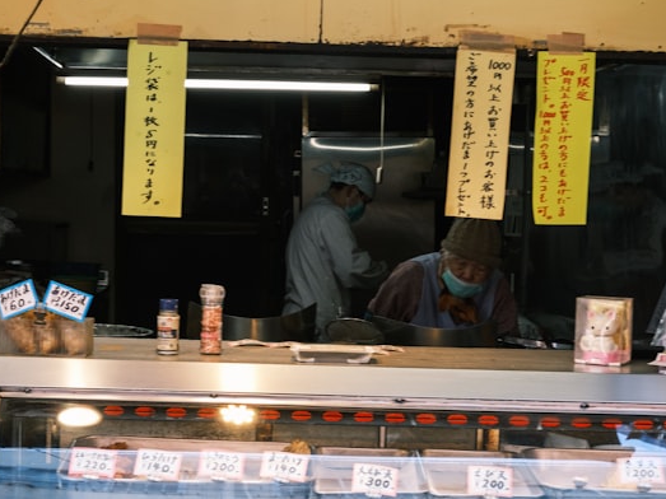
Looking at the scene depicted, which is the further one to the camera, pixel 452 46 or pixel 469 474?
pixel 452 46

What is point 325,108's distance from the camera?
8.40 meters

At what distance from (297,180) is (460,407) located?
548 centimetres

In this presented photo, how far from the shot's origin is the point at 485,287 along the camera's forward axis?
231 inches

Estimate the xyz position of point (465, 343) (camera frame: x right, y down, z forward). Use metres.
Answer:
(0.61, 0.43, 4.71)

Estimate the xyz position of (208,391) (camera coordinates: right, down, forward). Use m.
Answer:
(-0.38, 0.43, 3.08)

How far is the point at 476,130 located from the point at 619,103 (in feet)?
9.92

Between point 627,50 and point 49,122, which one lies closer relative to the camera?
point 627,50

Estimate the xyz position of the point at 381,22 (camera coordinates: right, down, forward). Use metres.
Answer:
(0.19, -0.91, 4.09)

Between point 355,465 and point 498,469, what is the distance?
1.49ft

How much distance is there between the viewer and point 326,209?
23.5 feet

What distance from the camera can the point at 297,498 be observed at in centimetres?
315

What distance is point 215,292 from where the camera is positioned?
3.44 m

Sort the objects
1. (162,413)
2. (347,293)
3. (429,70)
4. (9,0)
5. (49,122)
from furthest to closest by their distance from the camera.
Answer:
(49,122)
(347,293)
(429,70)
(9,0)
(162,413)

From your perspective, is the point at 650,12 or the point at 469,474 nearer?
the point at 469,474

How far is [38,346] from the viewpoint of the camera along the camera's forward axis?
331cm

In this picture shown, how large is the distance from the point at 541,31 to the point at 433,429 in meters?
1.78

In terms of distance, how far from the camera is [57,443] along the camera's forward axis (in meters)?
3.12

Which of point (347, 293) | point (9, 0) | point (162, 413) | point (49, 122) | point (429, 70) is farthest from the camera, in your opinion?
point (49, 122)

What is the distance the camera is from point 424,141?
8.13 meters

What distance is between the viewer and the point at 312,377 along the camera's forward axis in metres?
3.13

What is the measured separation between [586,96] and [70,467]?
7.92ft

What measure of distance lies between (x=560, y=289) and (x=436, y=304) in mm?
1684
